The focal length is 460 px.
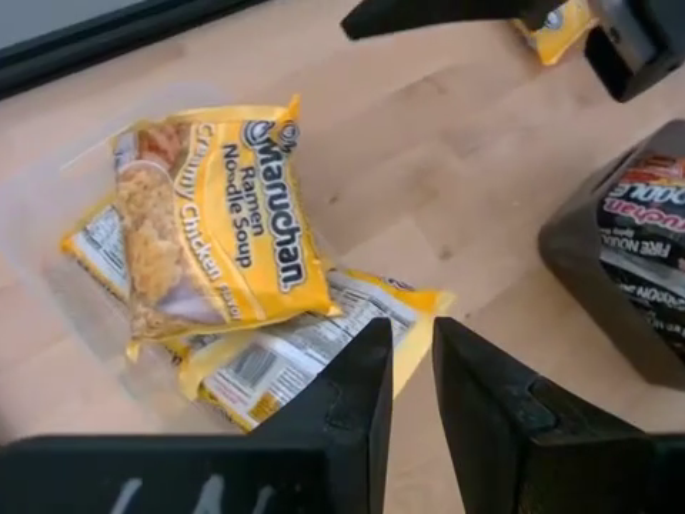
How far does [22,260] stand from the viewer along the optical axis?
309mm

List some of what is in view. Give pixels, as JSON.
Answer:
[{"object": "clear plastic tub", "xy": [20, 214]}]

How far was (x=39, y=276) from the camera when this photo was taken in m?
0.309

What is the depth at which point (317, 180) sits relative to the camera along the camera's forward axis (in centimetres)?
35.7

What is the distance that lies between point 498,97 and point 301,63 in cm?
17.5

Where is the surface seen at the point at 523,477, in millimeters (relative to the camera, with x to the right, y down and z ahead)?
(23, 28, 57)

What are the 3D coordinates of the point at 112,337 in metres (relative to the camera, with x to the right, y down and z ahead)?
(-0.149, 0.053, 0.310)

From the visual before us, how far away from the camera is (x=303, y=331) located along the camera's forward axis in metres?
0.254

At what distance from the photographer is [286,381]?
237 mm

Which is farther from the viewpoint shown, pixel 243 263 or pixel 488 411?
pixel 243 263

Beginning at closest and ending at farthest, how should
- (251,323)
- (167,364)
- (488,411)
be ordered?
(488,411) → (251,323) → (167,364)

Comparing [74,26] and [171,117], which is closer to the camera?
[171,117]

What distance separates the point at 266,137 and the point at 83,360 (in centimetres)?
18.7

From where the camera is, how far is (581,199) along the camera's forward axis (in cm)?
35.8

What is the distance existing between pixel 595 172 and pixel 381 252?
219 millimetres

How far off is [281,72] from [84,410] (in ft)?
0.905

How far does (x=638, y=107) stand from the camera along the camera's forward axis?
435mm

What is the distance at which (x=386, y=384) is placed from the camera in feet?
0.243
